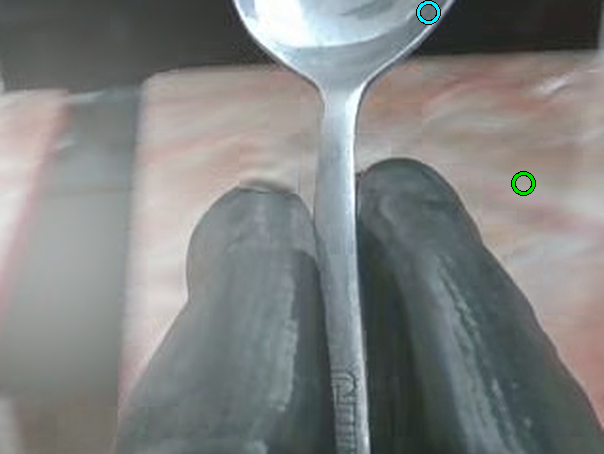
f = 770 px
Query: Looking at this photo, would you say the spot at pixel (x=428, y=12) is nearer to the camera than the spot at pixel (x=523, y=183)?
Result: Yes.
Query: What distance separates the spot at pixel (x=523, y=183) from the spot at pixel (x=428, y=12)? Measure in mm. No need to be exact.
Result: 344
